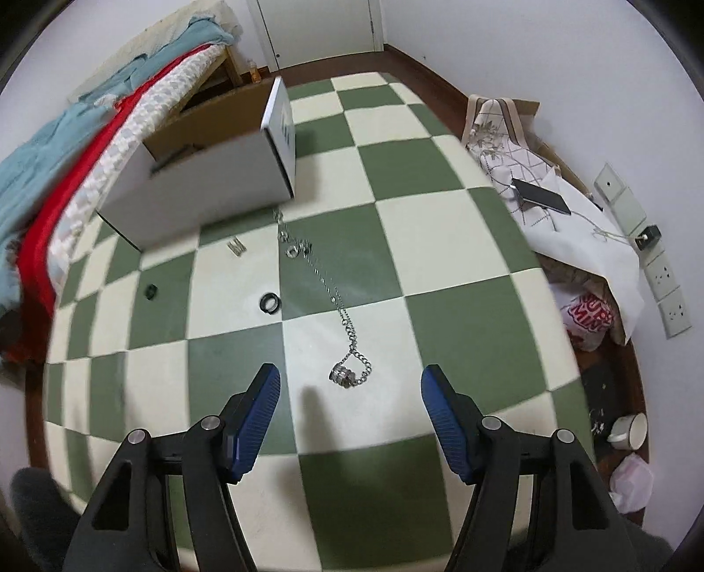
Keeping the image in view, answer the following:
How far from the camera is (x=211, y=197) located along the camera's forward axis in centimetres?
18.7

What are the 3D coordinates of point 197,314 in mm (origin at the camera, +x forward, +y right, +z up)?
(177, -112, -12)

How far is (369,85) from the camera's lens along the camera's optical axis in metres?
0.300

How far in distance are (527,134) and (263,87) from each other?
29.75 inches

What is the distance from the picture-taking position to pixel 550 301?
148 mm

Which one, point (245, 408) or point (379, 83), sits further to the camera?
point (379, 83)

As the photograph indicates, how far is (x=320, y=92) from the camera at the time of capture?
11.99 inches

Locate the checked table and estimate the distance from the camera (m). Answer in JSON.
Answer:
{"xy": [462, 308], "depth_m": 0.155}

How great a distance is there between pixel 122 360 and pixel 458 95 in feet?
4.920

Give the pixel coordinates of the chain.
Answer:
(328, 286)

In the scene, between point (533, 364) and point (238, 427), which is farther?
point (533, 364)

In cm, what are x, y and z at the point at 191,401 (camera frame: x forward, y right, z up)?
(15.0, -10.7, -6.9)

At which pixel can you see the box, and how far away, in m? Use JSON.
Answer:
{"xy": [198, 194], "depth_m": 0.180}

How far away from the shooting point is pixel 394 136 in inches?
9.17

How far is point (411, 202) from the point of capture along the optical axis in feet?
0.634

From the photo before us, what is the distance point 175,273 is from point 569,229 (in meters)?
0.662

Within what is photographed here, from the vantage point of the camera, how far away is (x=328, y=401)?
5.62 inches

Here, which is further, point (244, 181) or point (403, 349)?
point (244, 181)

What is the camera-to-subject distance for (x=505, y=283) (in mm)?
158

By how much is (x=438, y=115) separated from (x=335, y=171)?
1.130 m
